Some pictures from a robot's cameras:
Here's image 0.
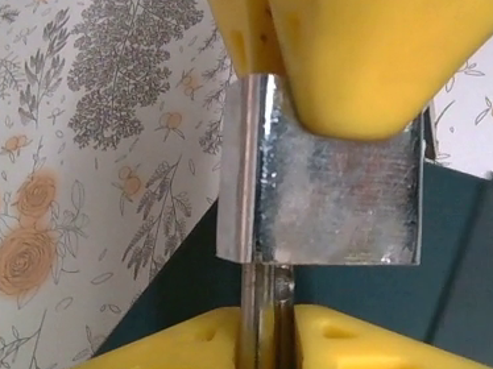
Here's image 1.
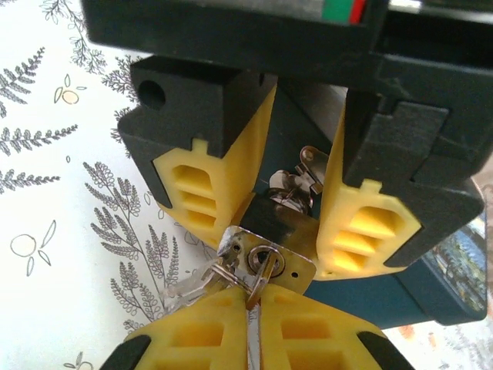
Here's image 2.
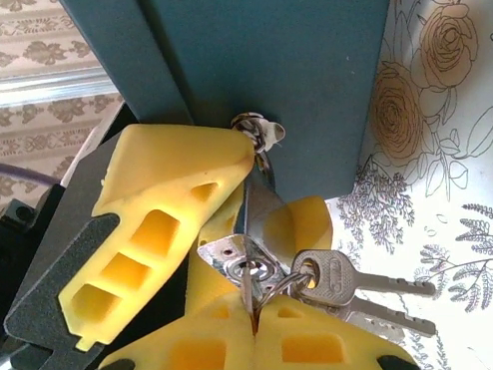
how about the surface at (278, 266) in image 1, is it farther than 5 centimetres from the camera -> yes
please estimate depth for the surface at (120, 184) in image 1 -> It's roughly 14.6 centimetres from the lens.
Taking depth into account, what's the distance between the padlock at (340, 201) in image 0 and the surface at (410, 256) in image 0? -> About 1.4 centimetres apart.
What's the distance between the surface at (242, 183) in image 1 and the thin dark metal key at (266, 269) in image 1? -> Estimated: 2.6 centimetres.
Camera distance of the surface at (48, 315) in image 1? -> Roughly 10.9 centimetres from the viewpoint.
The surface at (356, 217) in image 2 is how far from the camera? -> Roughly 21.5 centimetres from the viewpoint.
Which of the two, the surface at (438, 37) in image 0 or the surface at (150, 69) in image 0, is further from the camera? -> The surface at (150, 69) in image 0 is the farther one.
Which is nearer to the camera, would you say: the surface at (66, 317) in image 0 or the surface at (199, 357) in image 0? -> The surface at (199, 357) in image 0 is closer to the camera.
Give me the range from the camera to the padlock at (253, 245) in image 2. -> It's 9.7 centimetres away.
